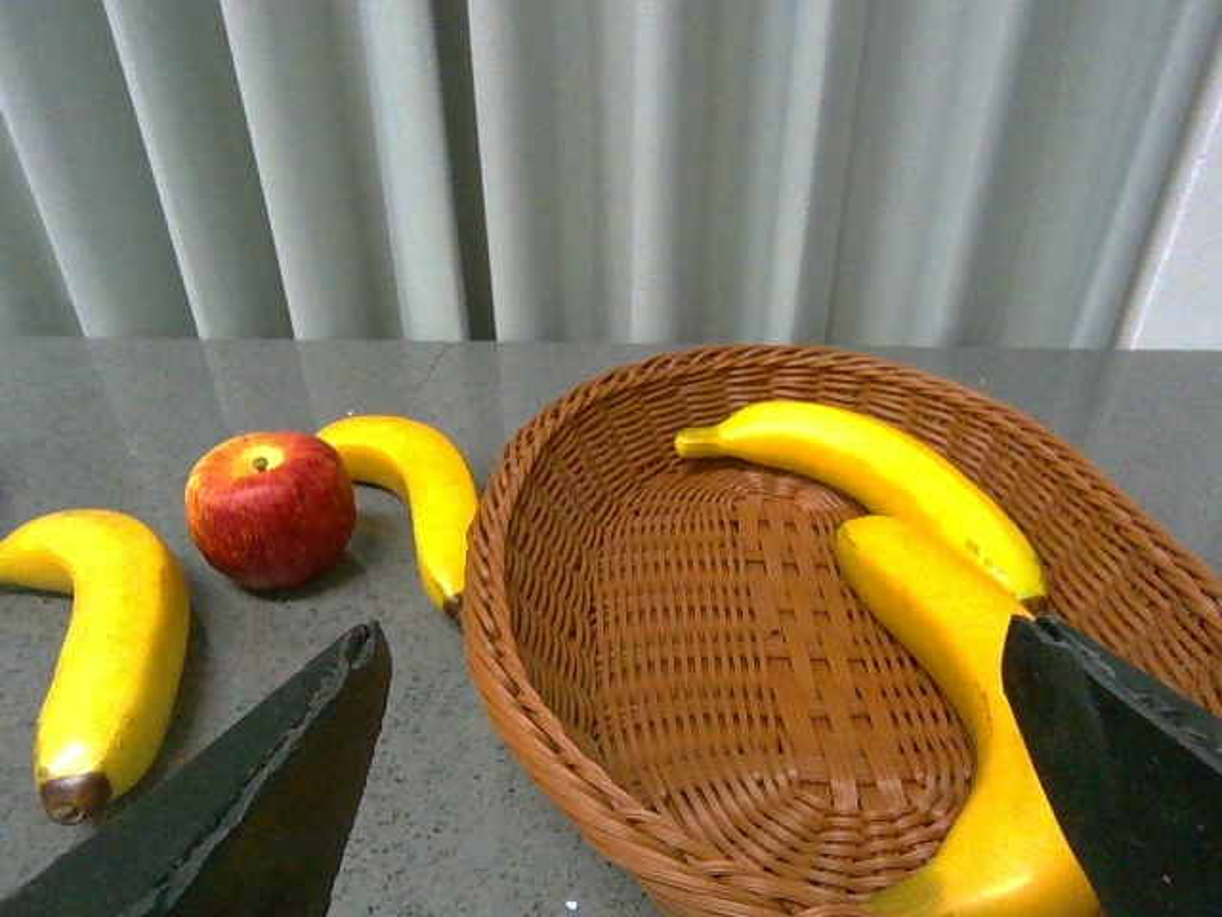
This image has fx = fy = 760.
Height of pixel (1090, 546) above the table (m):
0.05
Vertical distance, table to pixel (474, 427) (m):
0.00
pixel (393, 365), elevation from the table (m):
0.00
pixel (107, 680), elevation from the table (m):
0.03
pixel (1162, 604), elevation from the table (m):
0.05
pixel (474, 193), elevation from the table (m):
0.12
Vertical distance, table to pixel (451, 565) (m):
0.03
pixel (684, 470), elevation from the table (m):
0.02
